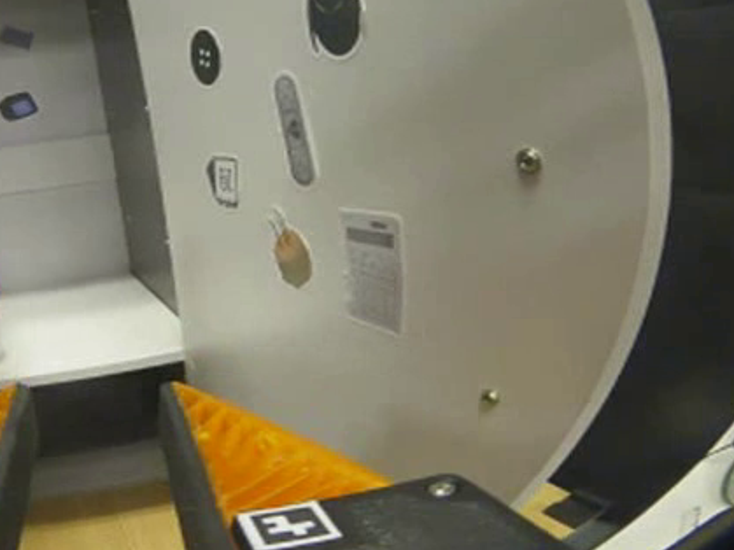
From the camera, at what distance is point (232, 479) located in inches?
4.05

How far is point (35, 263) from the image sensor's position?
2.225 feet

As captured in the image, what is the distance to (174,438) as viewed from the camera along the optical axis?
119mm

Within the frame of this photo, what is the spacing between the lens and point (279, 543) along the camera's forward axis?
7.5 centimetres

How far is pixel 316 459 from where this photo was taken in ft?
0.377

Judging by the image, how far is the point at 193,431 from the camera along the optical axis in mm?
121

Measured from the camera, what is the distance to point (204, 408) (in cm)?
13.5

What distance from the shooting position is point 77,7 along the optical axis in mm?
589
